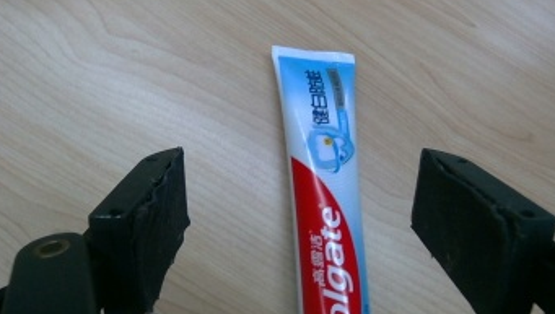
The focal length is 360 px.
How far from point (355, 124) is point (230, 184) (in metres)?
0.088

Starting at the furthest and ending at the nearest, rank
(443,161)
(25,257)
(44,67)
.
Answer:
(44,67) → (443,161) → (25,257)

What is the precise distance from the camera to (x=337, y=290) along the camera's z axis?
18.0cm

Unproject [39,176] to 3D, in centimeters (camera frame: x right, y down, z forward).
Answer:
(-13.7, 1.1, 19.9)

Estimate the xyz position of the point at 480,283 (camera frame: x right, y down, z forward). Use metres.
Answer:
(0.043, 0.027, 0.075)

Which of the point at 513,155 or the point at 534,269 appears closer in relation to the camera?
the point at 534,269

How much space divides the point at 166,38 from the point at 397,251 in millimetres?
204

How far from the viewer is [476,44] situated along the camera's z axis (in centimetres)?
27.3

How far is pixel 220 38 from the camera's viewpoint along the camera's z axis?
23.8 centimetres

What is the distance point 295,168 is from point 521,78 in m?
0.202

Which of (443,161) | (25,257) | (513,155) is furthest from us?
(513,155)

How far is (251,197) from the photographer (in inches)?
8.55

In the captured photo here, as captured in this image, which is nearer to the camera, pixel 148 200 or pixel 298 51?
pixel 148 200

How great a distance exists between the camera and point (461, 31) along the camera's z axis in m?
0.274

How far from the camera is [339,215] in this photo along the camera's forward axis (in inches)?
7.58

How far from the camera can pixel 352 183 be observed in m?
0.204

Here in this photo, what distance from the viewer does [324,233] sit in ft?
0.618

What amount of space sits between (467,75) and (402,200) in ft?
0.370

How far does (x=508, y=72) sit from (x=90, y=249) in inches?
12.13

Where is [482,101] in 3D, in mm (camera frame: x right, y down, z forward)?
(151, -41, 263)

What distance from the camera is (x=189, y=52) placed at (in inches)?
9.14

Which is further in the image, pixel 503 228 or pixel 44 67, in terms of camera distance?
pixel 44 67

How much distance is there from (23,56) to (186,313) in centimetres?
18.5
